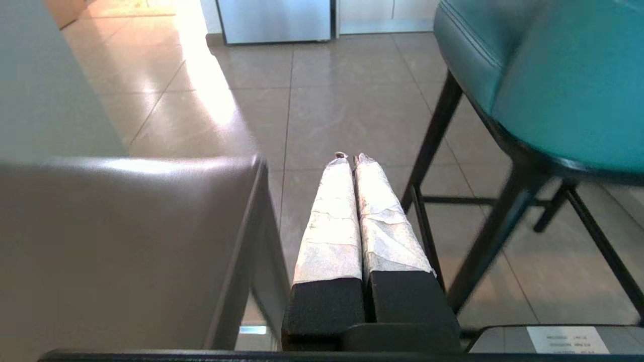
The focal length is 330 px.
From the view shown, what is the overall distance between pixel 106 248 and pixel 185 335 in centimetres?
8.7

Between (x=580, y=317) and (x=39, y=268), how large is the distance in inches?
38.59

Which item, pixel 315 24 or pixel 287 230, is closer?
pixel 287 230

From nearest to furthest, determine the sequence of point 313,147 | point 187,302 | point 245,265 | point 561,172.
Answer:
point 187,302, point 245,265, point 561,172, point 313,147

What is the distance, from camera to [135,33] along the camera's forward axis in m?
2.111

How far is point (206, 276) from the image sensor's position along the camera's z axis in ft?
0.640

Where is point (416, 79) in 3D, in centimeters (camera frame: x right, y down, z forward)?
(45.6, -51.8, 158.0)

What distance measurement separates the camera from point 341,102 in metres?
1.435

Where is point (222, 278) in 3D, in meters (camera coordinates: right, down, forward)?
(-0.059, 0.055, 0.195)

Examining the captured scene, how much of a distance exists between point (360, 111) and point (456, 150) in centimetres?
42.3

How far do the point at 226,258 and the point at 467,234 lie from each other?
0.866 meters

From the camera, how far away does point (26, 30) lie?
2.261 ft

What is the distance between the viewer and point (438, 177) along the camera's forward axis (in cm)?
109.8

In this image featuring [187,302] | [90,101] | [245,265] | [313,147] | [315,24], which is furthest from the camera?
[315,24]

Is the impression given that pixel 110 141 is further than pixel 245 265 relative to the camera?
Yes

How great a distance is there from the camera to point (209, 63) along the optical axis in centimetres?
174.1

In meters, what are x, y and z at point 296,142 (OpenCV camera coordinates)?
(-0.097, -0.164, 1.239)

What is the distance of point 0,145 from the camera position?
2.088 feet

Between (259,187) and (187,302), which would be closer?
(187,302)

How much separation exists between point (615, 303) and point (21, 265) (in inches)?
42.14

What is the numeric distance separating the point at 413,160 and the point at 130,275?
107.1cm

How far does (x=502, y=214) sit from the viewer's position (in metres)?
0.419

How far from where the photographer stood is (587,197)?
1.013 meters
